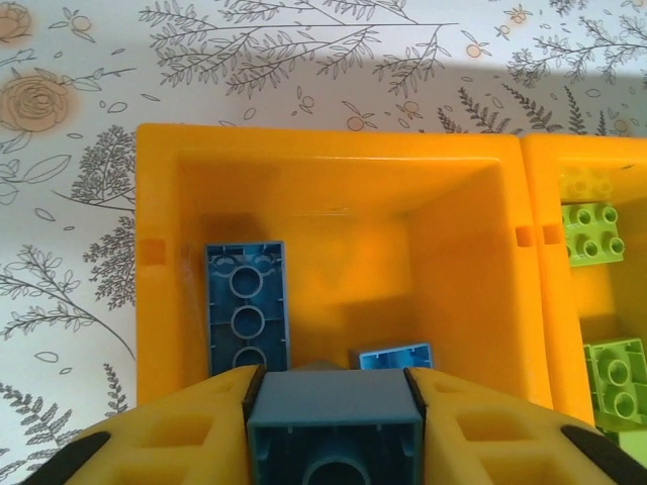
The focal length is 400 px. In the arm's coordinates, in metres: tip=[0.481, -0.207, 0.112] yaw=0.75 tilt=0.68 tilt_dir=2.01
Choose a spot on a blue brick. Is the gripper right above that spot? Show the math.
Blue brick: pixel (334, 423)
Spot straight below the gripper: (334, 387)
Error right in the picture ≈ -0.006 m
Error up in the picture ≈ -0.002 m
Picture right, in the arm's axes = (cos(yaw), sin(yaw)) = (cos(0.75), sin(0.75)) = (0.732, 0.682)
Picture up, in the arm's axes = (-sin(yaw), cos(yaw)) = (-0.682, 0.732)
Move = error right × picture right + error up × picture up = -0.006 × (0.732, 0.682) + (-0.002) × (-0.682, 0.732) = (-0.003, -0.006) m
New position = tip + move = (0.481, -0.207) + (-0.003, -0.006) = (0.478, -0.213) m
Distance to move = √((-0.003)² + (-0.006)²) = 0.007 m
Lined up (within 0.02 m)? 0.007 < 0.02, so yes
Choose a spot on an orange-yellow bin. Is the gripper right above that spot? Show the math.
Orange-yellow bin: pixel (324, 140)
Spot straight below the gripper: (334, 387)
Error right in the picture ≈ 0.000 m
Error up in the picture ≈ 0.068 m
Picture right, in the arm's axes = (cos(yaw), sin(yaw)) = (cos(0.75), sin(0.75)) = (0.732, 0.682)
Picture up, in the arm's axes = (-sin(yaw), cos(yaw)) = (-0.682, 0.732)
Move = error right × picture right + error up × picture up = 0.000 × (0.732, 0.682) + 0.068 × (-0.682, 0.732) = (-0.046, 0.050) m
New position = tip + move = (0.481, -0.207) + (-0.046, 0.050) = (0.435, -0.157) m
Distance to move = √((-0.046)² + 0.050²) = 0.068 m
Lined up (within 0.02 m)? 0.068 ≥ 0.02, so no
